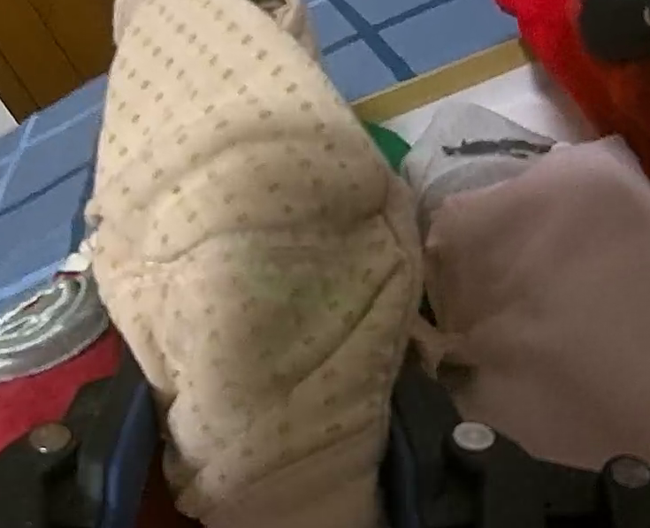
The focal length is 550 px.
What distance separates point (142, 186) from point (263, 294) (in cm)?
2.7

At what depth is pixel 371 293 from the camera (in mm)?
87

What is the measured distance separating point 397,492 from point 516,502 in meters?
0.023

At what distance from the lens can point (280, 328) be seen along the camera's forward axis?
82 mm

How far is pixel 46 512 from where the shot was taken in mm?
60

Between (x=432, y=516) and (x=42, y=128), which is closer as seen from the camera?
(x=432, y=516)

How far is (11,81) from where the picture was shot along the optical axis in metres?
0.896

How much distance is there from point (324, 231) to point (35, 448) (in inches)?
2.22

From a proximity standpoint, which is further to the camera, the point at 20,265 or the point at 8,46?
the point at 8,46

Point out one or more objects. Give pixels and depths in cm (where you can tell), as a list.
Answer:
- beige dotted garment (252, 229): 8.1 cm
- pink garment (586, 302)

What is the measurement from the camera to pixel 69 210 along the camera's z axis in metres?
0.290

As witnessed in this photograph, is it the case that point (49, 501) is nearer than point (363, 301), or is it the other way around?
point (49, 501)

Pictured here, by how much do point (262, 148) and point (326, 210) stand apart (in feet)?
0.046

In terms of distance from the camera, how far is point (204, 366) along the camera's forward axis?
0.080 metres

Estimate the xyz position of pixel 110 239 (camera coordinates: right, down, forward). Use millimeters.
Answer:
(-37, -4, 88)

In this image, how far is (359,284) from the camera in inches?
3.41

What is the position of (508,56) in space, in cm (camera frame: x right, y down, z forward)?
(8.6, -9.2, 22.5)

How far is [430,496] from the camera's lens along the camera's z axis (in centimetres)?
7.5
